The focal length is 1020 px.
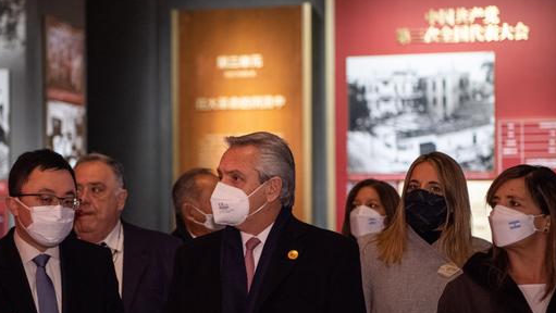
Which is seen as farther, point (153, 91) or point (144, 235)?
point (153, 91)

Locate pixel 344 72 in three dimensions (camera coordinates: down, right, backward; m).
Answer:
(-0.70, 0.55, -8.51)

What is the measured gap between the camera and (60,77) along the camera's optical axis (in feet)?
25.8

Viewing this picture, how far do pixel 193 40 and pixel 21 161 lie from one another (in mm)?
5096

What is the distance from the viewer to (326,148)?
853 centimetres

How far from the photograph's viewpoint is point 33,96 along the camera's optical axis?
7.45 m

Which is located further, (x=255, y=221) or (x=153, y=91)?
(x=153, y=91)

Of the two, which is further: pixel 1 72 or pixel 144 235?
pixel 1 72

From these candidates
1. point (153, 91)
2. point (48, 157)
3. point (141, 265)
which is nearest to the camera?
point (48, 157)

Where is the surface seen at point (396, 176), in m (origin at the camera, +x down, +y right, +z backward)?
(0.16, 0.96, -8.30)

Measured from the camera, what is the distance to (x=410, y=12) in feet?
27.7

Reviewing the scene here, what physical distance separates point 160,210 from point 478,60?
3.04 metres

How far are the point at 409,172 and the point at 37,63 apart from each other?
12.9ft

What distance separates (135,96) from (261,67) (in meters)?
1.28

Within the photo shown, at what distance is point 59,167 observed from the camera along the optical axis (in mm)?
3659

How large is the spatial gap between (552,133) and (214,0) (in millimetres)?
3078

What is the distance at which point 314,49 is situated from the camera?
341 inches

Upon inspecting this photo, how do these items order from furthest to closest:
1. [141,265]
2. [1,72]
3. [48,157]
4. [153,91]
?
[153,91] → [1,72] → [141,265] → [48,157]

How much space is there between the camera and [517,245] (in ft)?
11.9

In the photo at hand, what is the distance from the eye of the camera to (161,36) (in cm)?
915

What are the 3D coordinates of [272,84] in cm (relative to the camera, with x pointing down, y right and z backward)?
(-60, -5, -846)

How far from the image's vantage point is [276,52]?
8460 mm

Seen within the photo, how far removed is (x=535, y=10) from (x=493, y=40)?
15.9 inches
